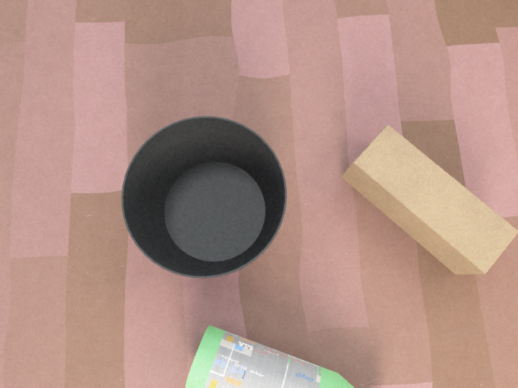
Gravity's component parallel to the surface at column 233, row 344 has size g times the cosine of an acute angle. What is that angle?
36 degrees
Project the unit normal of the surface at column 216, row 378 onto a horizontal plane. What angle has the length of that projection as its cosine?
77 degrees
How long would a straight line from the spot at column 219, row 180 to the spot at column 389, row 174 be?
0.16 meters
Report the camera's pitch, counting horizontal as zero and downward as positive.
79 degrees
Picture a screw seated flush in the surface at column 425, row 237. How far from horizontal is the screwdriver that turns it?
0 degrees
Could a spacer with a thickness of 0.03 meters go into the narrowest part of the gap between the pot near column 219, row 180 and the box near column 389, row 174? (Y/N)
Y
